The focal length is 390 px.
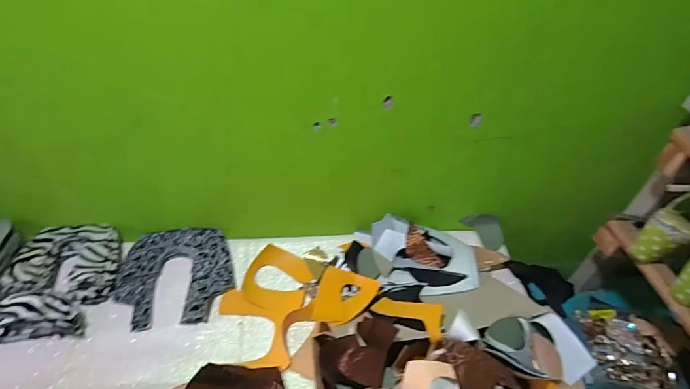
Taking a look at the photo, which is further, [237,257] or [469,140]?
[237,257]

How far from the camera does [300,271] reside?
29.18 inches

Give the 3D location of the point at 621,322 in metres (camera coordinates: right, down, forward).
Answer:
(0.536, 0.250, 0.779)

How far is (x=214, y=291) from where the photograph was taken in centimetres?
66.5

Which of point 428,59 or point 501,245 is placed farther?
point 501,245

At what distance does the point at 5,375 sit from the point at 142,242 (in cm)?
27.6

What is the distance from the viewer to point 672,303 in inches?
24.51

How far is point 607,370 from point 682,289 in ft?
0.76

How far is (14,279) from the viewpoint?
0.63m

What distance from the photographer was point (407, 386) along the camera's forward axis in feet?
1.57

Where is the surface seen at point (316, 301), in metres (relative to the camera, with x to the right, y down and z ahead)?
(-0.045, 0.172, 0.627)

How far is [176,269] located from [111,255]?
111 mm

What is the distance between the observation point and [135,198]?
0.71m

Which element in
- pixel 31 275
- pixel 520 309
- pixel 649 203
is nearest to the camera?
pixel 520 309

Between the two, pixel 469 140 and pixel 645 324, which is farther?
pixel 645 324

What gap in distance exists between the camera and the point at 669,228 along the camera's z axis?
0.62m

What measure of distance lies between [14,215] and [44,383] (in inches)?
11.94

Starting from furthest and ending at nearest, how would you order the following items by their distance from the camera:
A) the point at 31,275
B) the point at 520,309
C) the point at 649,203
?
1. the point at 649,203
2. the point at 31,275
3. the point at 520,309

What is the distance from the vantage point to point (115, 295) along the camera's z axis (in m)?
0.66

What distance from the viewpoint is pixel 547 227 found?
89.7 cm

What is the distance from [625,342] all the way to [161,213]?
909 millimetres

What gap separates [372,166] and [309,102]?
161 mm

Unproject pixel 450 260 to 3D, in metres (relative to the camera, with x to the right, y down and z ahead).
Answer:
(0.197, 0.124, 0.738)
